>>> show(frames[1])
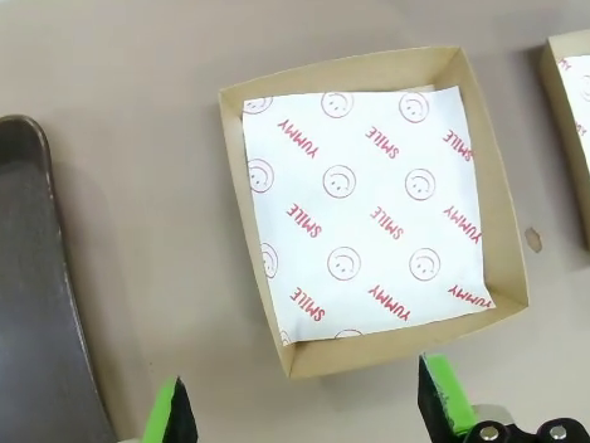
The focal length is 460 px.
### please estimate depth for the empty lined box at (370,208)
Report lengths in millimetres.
about 240 mm

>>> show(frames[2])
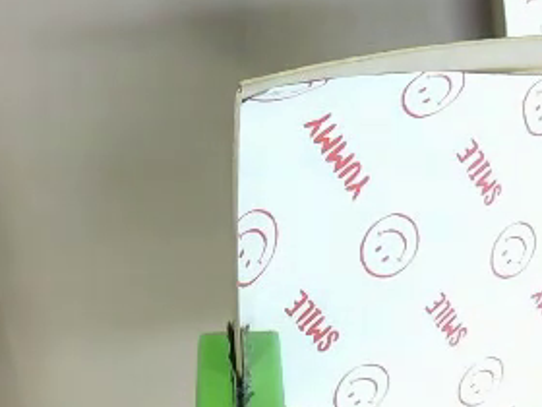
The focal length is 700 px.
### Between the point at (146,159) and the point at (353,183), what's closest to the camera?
the point at (353,183)

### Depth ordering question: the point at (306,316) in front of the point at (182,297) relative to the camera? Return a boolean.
true

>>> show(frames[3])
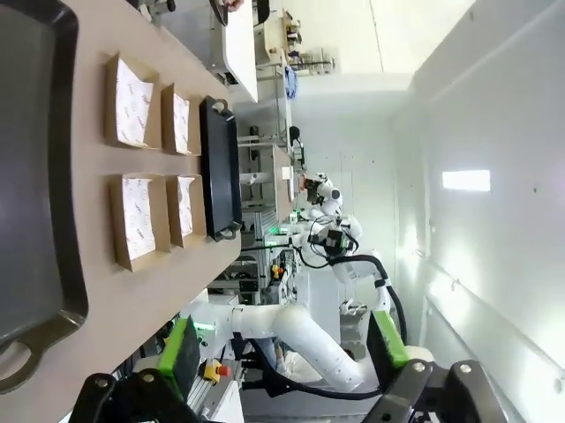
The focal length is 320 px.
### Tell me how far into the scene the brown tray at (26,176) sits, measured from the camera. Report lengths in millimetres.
about 261 mm

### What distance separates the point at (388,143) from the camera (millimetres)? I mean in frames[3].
about 4569 mm

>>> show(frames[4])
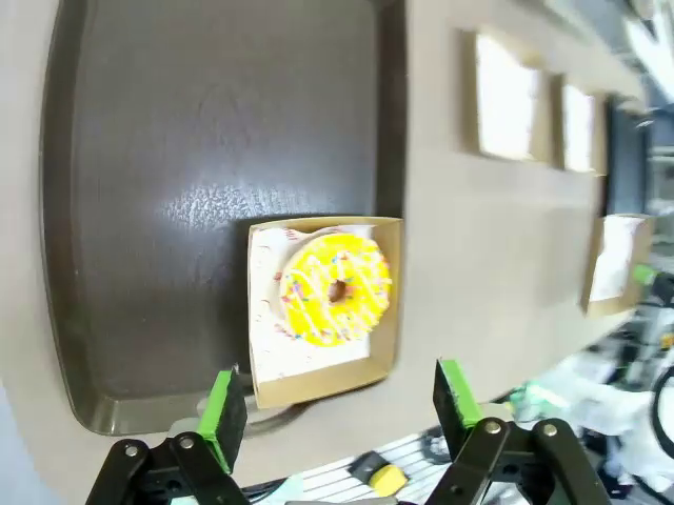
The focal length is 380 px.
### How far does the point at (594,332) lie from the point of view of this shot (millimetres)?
about 637 mm

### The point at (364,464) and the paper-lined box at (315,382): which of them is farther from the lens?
the point at (364,464)

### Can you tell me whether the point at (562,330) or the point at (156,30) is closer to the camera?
the point at (156,30)

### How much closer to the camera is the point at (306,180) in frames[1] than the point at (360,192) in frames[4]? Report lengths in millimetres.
91 mm

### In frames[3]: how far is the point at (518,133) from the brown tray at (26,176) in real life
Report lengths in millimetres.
about 2776 mm

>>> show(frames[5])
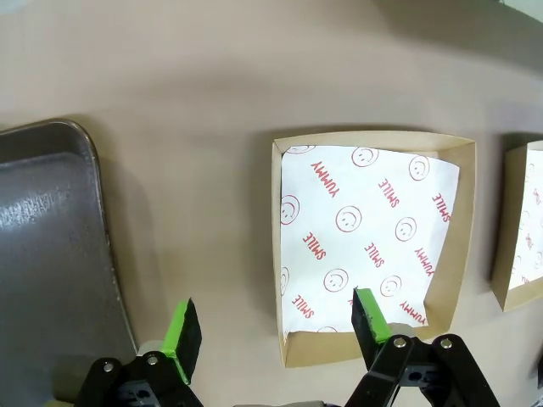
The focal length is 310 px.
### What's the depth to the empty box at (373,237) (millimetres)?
about 198 mm

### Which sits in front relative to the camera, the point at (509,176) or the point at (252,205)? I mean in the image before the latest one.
the point at (252,205)

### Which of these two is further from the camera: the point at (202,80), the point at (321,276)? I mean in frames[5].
the point at (321,276)

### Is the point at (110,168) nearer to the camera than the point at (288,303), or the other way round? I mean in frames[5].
the point at (110,168)

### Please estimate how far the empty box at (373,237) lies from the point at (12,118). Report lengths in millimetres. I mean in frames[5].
about 270 mm

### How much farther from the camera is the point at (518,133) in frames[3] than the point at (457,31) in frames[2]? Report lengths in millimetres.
1607 mm

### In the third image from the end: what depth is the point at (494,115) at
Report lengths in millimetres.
about 2241 mm

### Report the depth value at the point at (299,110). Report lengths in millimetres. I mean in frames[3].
about 4655 mm

